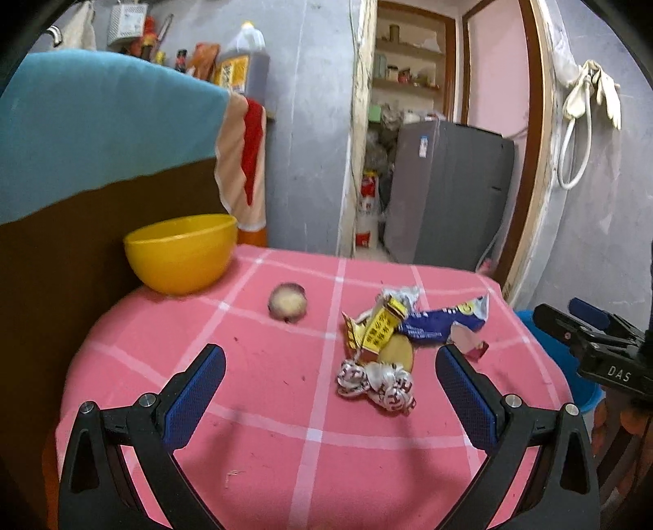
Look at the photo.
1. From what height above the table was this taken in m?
0.149
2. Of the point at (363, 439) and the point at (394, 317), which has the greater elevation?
point at (394, 317)
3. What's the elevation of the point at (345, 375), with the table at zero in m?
0.016
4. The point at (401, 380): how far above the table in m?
0.028
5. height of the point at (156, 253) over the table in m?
0.066
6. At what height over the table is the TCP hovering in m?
0.058
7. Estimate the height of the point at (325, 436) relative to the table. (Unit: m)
0.000
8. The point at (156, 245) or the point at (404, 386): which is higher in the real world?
point at (156, 245)
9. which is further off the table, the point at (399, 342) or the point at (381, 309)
point at (381, 309)
